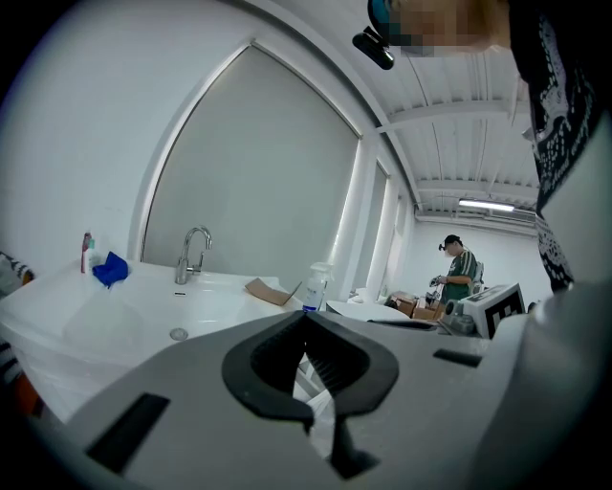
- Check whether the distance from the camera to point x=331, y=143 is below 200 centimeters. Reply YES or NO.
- YES.
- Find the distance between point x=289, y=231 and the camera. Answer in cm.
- 111.0 centimeters.
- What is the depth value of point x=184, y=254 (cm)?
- 48.2 centimeters.
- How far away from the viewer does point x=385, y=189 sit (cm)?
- 228.8 centimeters.
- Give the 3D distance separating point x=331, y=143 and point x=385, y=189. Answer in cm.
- 156.9 centimeters.
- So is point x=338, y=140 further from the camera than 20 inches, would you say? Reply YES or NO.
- YES.
